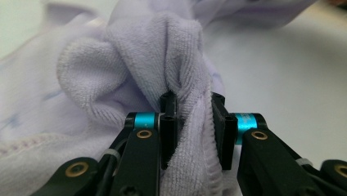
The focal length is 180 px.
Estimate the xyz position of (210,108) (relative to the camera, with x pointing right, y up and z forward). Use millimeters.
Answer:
(20, -6, 96)

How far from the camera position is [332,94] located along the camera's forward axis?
7.68 inches

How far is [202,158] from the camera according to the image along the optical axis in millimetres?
84

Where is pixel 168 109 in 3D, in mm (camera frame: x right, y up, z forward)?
(-2, -6, 86)

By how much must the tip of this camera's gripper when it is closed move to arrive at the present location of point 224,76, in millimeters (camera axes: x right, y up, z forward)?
(45, 31, 78)

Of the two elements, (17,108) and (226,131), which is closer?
(226,131)

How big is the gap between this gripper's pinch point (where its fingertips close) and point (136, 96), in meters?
0.038

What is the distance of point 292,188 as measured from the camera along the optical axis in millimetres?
47

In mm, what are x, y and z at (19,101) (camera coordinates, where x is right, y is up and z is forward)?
(-125, -3, 142)

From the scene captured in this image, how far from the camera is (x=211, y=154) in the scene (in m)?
0.085

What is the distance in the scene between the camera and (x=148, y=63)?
0.101m

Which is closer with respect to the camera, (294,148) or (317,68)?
(294,148)

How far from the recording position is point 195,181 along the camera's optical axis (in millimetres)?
77

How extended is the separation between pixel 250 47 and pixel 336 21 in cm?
19.1

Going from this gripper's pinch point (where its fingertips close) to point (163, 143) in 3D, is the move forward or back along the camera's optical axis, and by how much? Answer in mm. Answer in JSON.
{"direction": "back", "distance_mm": 32}

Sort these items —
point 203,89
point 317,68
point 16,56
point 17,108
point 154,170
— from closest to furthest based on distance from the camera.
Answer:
point 154,170 → point 203,89 → point 17,108 → point 16,56 → point 317,68

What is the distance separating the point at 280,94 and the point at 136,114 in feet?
0.540

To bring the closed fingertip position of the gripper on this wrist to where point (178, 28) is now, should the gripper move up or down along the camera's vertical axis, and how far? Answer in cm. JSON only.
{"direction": "up", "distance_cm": 4.6}

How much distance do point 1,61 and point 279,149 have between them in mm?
234

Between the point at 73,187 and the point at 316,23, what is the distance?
0.371m

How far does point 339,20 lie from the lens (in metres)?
0.292

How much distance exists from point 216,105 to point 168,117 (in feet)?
0.090

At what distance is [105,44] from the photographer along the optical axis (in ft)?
0.332

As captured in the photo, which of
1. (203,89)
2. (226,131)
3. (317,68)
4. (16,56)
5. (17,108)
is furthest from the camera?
(317,68)

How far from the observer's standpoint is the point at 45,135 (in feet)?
0.362

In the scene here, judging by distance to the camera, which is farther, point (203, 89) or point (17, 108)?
point (17, 108)

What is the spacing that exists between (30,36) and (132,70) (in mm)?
169
